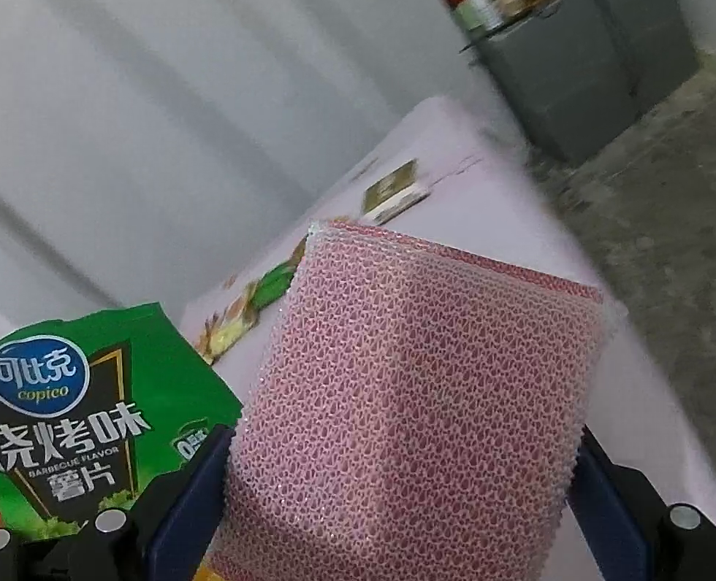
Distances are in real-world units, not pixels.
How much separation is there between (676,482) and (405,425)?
0.582 feet

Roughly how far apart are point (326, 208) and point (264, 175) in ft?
1.65

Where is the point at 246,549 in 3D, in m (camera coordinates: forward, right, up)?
(0.091, -0.027, -0.060)

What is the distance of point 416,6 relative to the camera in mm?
893

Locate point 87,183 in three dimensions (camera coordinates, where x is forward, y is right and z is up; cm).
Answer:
(101.3, -72.0, 28.8)

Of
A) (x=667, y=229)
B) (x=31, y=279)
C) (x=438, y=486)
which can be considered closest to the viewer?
(x=438, y=486)

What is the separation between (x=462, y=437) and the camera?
8.8 cm

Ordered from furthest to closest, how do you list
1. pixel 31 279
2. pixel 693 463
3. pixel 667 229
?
pixel 31 279 → pixel 667 229 → pixel 693 463

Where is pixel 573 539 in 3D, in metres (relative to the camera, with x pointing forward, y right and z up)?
(0.182, 0.107, -0.126)

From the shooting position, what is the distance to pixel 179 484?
8.2cm

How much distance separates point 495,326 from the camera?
0.314 feet

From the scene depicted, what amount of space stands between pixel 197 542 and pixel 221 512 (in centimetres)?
1.4

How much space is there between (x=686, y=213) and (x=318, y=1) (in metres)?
0.91

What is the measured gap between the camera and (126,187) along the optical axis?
103.9 cm

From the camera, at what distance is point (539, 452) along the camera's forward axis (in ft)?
0.28

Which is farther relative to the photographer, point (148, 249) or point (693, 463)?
point (148, 249)

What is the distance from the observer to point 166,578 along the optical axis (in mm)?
64

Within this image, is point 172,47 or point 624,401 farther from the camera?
point 172,47

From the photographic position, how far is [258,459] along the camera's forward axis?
0.315 ft

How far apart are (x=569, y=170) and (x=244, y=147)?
81.7 centimetres

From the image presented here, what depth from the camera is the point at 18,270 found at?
1083mm

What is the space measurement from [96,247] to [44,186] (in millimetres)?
241
